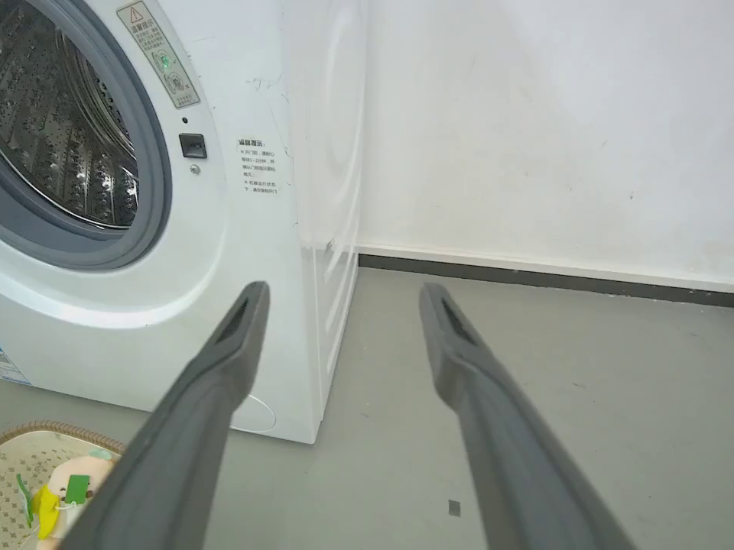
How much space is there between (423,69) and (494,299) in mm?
521

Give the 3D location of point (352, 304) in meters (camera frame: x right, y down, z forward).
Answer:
(-0.036, 0.068, 0.880)

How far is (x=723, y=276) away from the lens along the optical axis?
0.880 metres

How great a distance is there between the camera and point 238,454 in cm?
58.5

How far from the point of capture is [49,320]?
1.588 ft

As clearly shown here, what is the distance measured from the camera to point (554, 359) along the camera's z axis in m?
0.774

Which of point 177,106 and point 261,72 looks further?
point 177,106

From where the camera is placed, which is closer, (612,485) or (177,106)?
(177,106)

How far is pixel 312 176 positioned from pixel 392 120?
0.459 m

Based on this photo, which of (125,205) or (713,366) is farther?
(713,366)

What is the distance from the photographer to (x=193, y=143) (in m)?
0.325

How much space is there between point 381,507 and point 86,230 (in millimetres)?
576

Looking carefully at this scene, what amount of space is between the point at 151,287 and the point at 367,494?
1.382 ft

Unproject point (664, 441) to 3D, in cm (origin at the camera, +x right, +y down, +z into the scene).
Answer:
(48.8, 27.5, 64.0)

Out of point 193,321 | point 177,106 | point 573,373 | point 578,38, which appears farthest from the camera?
point 573,373

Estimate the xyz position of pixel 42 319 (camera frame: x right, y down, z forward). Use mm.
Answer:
(-457, 63, 487)

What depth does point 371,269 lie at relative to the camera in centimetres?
98.5

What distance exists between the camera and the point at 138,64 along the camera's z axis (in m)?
0.290

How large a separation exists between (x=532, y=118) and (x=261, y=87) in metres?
0.627

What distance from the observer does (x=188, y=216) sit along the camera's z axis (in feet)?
1.228

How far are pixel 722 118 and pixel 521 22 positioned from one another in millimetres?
409

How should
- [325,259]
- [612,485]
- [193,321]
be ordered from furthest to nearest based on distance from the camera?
[612,485], [325,259], [193,321]

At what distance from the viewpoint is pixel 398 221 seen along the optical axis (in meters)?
0.894
